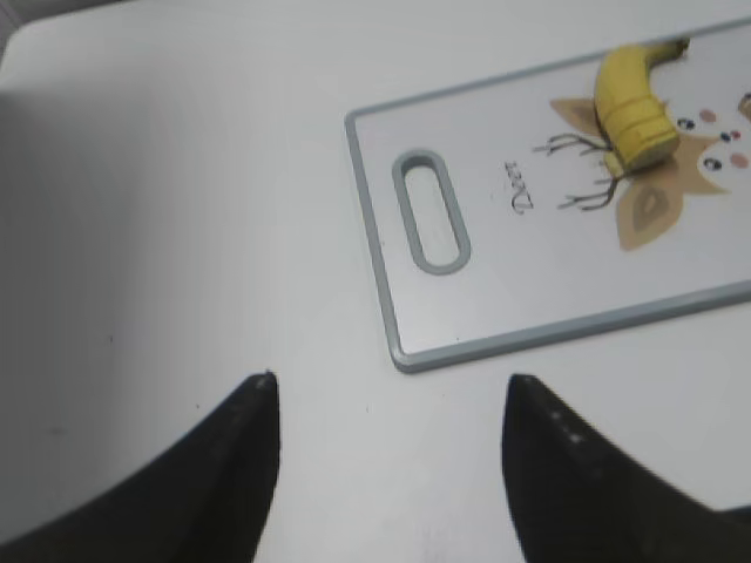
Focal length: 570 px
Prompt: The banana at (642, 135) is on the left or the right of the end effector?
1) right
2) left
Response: 1

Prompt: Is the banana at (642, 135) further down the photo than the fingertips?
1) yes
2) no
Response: 2

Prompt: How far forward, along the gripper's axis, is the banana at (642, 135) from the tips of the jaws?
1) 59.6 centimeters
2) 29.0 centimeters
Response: 2

